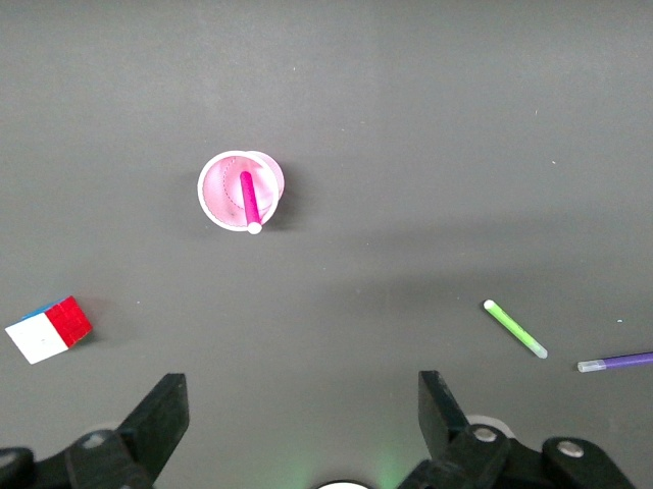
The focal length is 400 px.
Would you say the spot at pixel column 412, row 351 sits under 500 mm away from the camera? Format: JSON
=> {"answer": false}
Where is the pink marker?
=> The pink marker is in the pink cup.
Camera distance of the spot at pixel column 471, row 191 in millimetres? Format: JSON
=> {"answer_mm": 538}
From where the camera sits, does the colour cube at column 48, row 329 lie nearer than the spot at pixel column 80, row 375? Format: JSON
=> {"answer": true}
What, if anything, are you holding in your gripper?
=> I'm not holding anything.
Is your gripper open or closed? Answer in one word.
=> Open
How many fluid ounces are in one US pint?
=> 16 US fluid ounces
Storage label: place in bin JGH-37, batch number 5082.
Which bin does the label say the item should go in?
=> The label says it should go in bin JGH-37.
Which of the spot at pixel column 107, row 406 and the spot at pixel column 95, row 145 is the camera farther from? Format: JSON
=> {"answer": "spot at pixel column 107, row 406"}
